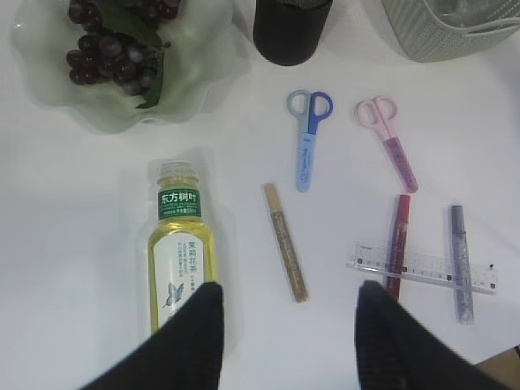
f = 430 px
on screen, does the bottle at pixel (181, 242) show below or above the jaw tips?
above
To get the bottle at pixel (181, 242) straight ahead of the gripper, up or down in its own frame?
down
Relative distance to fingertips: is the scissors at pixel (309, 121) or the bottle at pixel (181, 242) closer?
closer: the bottle
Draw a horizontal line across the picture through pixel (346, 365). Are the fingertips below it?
no
